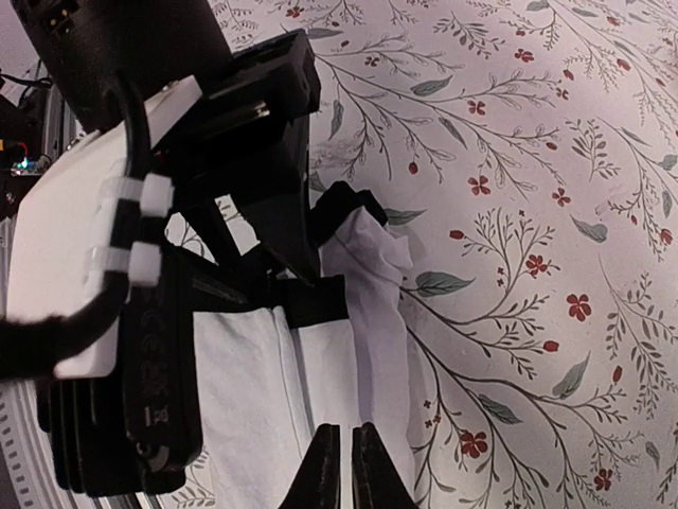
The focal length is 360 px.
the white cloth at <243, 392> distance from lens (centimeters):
16.7
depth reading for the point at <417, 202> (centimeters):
20.6
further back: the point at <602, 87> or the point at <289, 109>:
point at <602, 87>
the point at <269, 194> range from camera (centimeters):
10.1
